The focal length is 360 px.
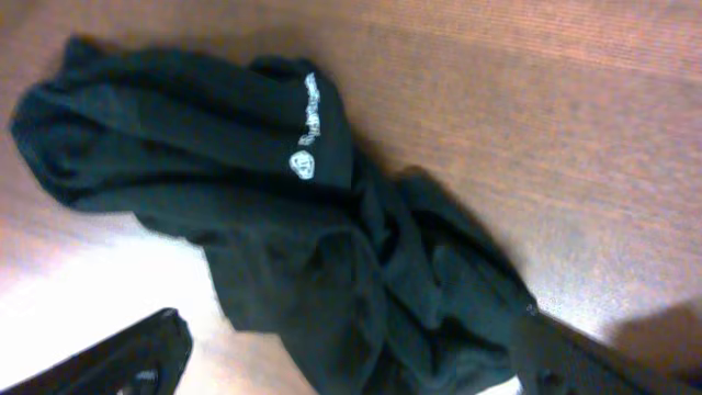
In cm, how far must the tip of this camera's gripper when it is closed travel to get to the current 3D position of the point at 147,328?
4.8

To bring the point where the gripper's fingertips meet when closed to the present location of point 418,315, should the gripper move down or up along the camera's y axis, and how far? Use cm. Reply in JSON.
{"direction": "down", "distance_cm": 4.5}

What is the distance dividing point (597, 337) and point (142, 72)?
400 millimetres

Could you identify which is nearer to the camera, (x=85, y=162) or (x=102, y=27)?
(x=85, y=162)

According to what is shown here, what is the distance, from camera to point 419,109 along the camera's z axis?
0.264 m

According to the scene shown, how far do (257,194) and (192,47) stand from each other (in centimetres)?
16.1

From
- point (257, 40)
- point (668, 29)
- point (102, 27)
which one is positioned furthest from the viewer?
point (102, 27)

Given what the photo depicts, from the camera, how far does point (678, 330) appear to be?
9.27 inches

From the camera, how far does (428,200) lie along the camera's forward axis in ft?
0.857

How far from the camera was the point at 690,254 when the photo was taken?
0.229m

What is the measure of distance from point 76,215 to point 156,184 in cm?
16.3

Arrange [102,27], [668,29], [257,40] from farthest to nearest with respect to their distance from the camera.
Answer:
1. [102,27]
2. [257,40]
3. [668,29]

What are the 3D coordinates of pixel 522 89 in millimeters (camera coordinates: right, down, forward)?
(121, -74, 244)

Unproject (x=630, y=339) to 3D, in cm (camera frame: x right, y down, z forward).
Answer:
(19.5, 9.9, 24.4)

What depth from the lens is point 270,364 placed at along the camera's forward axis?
0.325 m

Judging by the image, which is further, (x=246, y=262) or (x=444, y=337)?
(x=246, y=262)

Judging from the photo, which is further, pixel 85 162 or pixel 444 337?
pixel 85 162

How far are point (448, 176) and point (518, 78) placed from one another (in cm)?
8.2

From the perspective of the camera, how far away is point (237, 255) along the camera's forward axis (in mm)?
286

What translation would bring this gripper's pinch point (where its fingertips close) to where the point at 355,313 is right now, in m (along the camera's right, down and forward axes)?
(0.006, 0.046, 0.151)

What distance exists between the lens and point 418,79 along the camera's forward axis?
10.32 inches

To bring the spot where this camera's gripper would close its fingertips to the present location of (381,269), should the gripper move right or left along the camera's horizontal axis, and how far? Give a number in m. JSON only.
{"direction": "right", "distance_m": 0.022}

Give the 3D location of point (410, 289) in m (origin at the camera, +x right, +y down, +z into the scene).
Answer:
(0.041, 0.061, 0.234)

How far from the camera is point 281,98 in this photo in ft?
0.797

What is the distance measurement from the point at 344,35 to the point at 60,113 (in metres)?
0.256

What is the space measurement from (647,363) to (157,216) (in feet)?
1.225

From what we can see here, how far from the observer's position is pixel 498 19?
0.798ft
